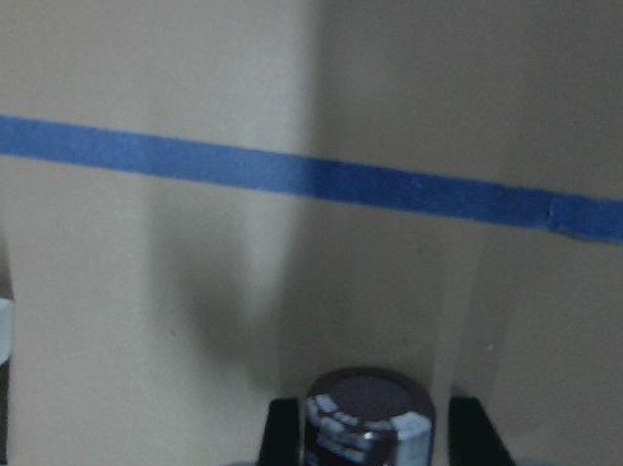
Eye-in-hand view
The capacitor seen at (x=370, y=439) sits 5.3 inches from the camera.
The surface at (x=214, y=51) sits 5.5 inches from the camera.
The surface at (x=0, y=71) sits 5.8 inches from the camera.
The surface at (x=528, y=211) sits 5.5 inches from the camera.
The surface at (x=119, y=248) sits 6.2 inches from the camera.
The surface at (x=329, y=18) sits 5.3 inches from the camera.
